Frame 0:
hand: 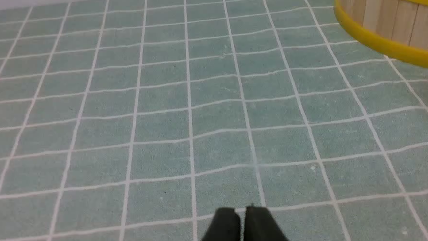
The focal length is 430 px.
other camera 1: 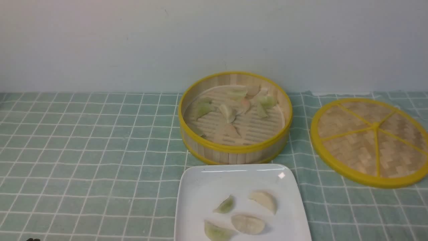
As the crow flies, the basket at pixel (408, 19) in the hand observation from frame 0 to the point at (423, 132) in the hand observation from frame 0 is 110 mm.
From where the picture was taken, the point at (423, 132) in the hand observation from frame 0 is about 329 mm away.
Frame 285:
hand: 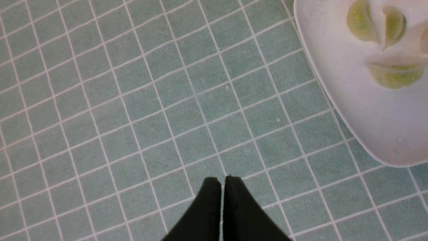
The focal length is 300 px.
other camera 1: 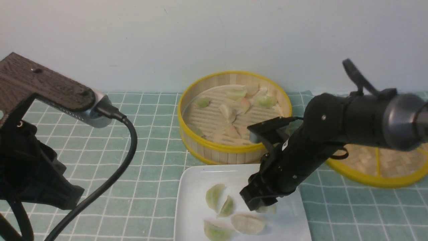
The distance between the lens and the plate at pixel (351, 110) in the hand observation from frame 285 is 336 mm.
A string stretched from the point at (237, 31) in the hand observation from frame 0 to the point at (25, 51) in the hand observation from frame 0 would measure 228 mm.
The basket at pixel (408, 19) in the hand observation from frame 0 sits 380 mm from the camera.
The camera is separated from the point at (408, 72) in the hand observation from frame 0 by 390 mm.
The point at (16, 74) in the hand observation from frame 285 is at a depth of 439 mm.
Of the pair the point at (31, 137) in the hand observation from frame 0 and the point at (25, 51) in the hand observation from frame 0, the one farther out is the point at (25, 51) in the hand observation from frame 0.
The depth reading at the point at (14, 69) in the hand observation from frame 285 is 441 mm.
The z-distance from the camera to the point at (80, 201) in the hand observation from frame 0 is 308 mm.
